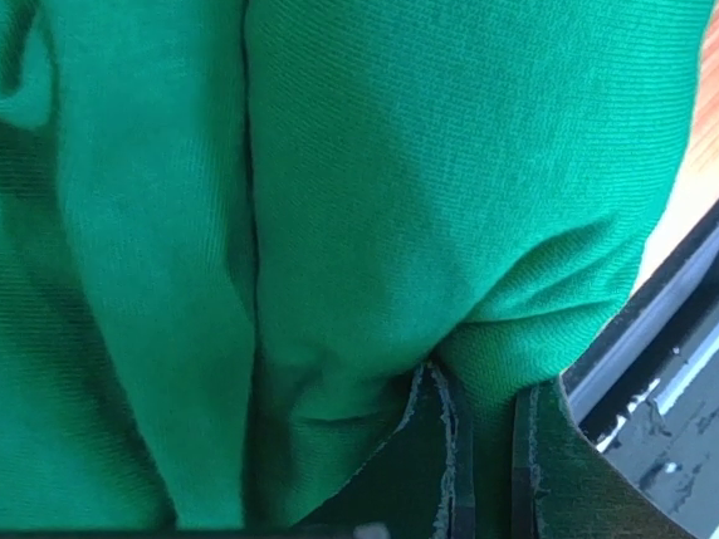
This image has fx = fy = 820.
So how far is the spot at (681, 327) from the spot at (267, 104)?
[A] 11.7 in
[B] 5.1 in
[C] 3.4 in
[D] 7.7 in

[D] 7.7 in

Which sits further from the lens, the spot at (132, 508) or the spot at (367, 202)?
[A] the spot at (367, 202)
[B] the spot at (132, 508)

[B] the spot at (132, 508)

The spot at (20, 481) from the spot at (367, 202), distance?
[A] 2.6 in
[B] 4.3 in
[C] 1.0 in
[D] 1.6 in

[A] 2.6 in

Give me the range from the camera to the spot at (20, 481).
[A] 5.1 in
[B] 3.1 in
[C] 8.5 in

[A] 5.1 in

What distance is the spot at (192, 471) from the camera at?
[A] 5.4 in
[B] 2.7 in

[A] 5.4 in

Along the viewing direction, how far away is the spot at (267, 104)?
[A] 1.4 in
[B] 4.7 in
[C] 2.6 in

[B] 4.7 in

